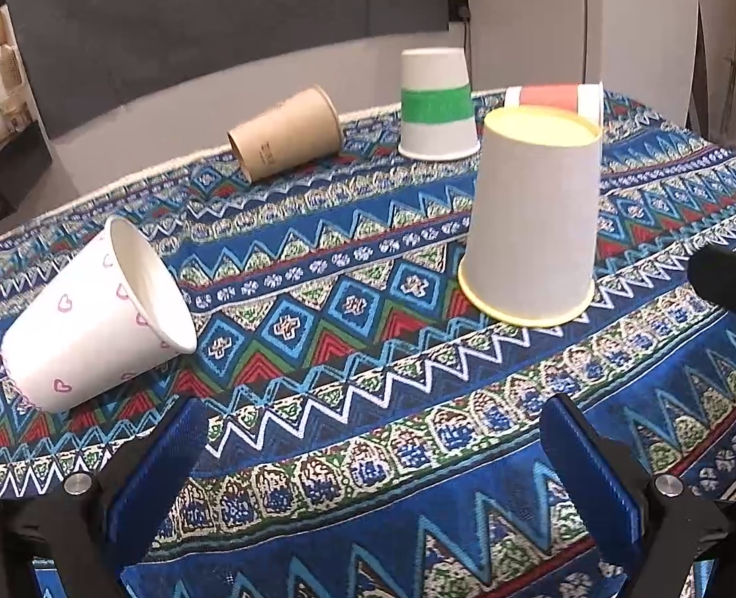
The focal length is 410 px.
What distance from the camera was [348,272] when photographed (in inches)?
9.43

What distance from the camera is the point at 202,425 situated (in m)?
0.11

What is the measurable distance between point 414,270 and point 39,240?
15.20 inches

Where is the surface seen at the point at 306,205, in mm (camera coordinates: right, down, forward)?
(-47, -70, 305)

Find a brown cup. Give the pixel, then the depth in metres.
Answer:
(286, 135), 0.319 metres

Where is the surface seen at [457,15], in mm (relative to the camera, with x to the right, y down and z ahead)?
(267, -841, 996)

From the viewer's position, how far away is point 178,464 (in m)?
0.09

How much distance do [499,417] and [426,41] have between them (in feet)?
3.87

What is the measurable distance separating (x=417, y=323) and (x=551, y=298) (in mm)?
68

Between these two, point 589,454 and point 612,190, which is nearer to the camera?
point 589,454

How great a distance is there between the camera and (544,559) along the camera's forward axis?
0.372ft

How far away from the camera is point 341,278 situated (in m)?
0.24

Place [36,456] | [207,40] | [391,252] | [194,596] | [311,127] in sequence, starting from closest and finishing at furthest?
[194,596], [36,456], [391,252], [311,127], [207,40]

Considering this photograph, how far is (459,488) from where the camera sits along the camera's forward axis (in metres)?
0.14

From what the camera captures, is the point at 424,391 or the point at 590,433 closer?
the point at 590,433

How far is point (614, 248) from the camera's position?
0.23 m

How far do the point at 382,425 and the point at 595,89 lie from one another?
330mm

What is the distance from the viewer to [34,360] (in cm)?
14.3
